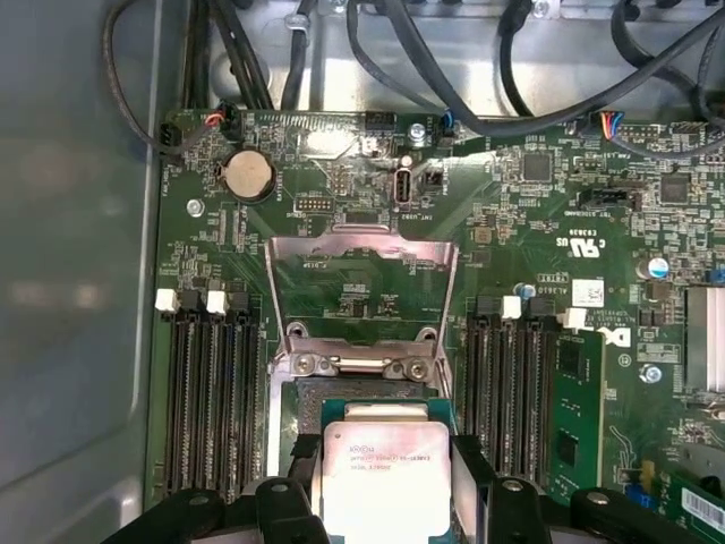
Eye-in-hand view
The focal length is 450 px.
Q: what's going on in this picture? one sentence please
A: a black gripper is holding a processor near the open socket of a green circuit board inside a metal case.
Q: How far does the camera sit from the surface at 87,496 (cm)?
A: 15.7 cm
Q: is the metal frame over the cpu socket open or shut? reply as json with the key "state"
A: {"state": "open"}
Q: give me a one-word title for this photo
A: motherboard
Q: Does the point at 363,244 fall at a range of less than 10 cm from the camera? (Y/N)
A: N
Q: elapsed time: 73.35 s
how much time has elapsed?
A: 73.35 seconds have elapsed.
